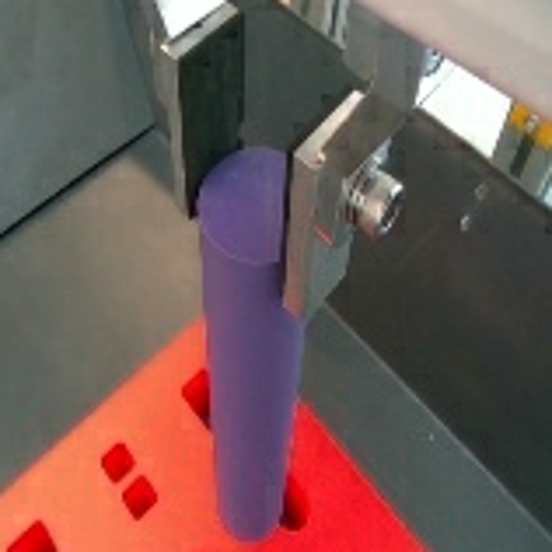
Along the viewing direction, how far away is pixel (441, 193) (inches)? Round it. Leave out the unit. Answer: 15
So how far away from us is pixel (550, 546) in this picture (inches)? Round it. Leave out the unit. Answer: 16
please estimate depth for pixel (375, 200)
Report lengths in inches. Round it. Leave out the unit. Answer: 5
Determine whether pixel (15, 529) or pixel (5, 36) is closer to the camera. Answer: pixel (15, 529)
Depth ordering question: pixel (151, 522) in front of pixel (78, 340) relative to the camera? True or false? Answer: true
